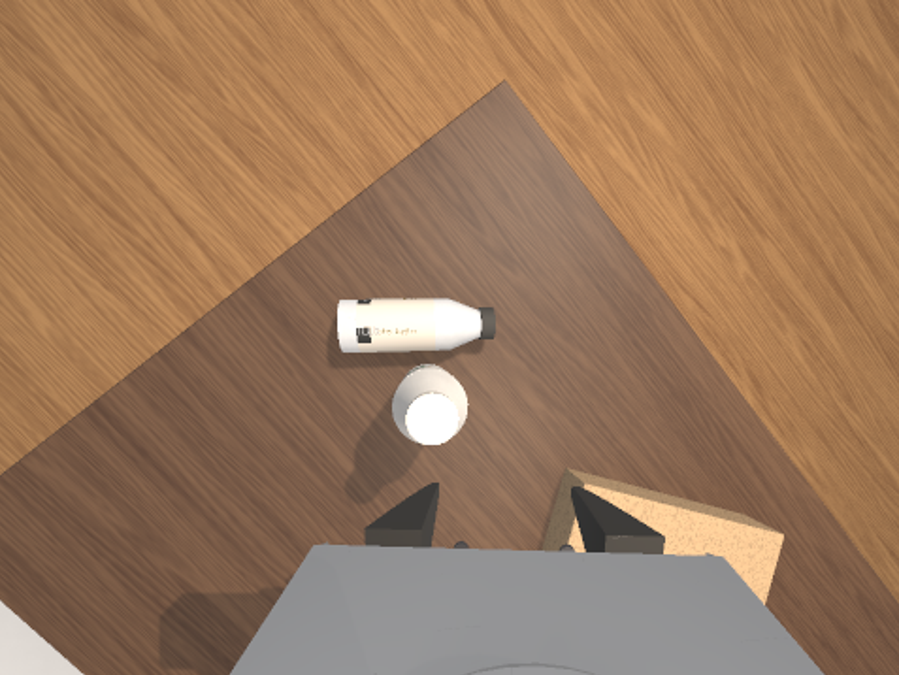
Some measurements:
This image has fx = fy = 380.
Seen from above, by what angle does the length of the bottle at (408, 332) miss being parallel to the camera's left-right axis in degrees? 2°.
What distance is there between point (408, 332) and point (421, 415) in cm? 12.5 centimeters.
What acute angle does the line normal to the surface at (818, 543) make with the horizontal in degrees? 90°.
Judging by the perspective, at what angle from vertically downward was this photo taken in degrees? 5°.
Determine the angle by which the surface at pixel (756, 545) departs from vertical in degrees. 90°.
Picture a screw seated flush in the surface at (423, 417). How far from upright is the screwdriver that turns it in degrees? 0°.
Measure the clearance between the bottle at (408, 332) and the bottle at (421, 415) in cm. 1.3 centimeters.
